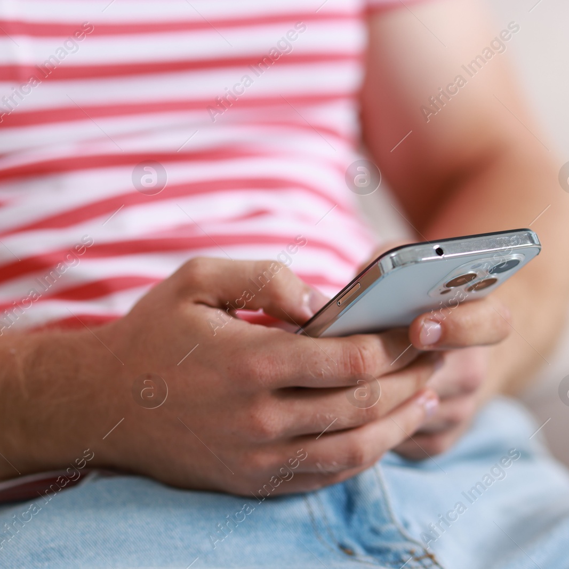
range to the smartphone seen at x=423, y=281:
15.6 inches
